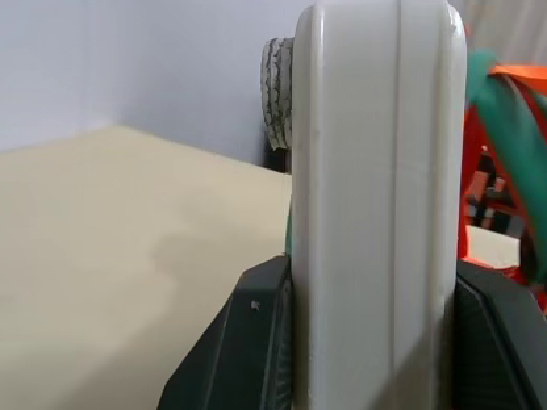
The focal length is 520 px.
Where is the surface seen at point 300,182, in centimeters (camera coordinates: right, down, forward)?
(0.4, -0.4, 8.3)

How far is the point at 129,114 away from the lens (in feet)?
2.942

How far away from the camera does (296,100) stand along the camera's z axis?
85 mm

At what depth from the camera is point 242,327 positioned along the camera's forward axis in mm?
69

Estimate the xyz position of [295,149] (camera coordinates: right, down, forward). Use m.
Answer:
(0.004, -0.009, 0.085)

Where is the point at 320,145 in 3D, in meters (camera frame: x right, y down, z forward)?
(0.007, -0.009, 0.082)

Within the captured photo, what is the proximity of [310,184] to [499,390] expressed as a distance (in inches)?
1.59

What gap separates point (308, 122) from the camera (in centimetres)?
8.3

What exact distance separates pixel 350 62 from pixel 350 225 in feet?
0.085

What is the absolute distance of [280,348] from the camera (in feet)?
0.224

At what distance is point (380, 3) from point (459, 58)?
0.61 inches

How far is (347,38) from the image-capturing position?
0.083m

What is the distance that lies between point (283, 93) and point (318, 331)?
1.67 inches

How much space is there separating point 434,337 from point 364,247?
0.017 metres

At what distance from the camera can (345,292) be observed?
78 mm

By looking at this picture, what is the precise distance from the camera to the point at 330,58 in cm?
8.3

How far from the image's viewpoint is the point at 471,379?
0.070m
